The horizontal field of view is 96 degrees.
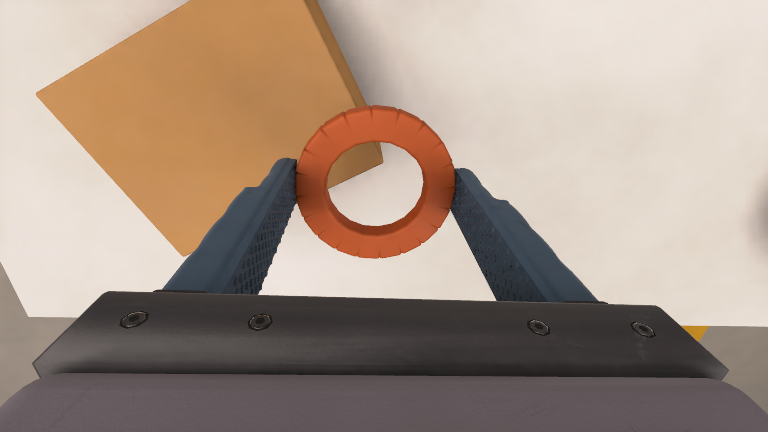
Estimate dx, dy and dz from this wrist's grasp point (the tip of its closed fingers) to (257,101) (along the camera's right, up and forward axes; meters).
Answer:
(-0.078, 0.056, 0.023)

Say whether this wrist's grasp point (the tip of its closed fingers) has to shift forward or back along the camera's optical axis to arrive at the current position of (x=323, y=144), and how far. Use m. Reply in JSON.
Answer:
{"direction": "back", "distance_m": 0.026}

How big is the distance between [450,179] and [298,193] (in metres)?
0.09

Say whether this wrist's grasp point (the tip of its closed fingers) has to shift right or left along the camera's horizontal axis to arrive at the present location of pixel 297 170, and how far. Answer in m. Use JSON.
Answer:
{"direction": "left", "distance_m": 0.041}

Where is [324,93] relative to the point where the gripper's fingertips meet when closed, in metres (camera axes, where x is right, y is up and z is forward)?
(-0.034, 0.061, 0.023)

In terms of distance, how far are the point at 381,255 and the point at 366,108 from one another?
0.287ft

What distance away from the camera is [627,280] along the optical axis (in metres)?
0.48

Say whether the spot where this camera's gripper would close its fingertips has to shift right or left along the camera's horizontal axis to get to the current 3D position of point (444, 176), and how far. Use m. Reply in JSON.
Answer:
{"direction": "right", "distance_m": 0.038}

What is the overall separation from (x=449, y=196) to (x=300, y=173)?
84mm

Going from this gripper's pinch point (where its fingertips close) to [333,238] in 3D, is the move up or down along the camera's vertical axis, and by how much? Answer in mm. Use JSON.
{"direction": "down", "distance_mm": 33}

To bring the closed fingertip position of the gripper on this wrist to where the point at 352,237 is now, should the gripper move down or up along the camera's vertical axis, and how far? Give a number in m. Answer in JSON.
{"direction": "down", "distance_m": 0.033}

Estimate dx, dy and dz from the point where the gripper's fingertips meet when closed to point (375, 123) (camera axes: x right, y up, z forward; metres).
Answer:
(0.001, 0.027, -0.030)

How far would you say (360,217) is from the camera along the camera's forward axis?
1.340ft

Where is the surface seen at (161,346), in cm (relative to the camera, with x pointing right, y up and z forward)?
(-4.0, -2.4, 6.3)

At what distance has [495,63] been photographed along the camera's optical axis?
0.34 meters

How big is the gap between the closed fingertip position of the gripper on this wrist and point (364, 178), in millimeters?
181

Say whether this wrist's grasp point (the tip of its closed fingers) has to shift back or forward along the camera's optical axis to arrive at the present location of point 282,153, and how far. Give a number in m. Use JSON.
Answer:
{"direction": "forward", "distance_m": 0.040}

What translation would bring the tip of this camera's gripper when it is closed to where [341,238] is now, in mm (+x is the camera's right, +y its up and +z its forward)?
(-20, -33, 0)

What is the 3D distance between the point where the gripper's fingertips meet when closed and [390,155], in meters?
0.18

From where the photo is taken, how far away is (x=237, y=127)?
0.24m
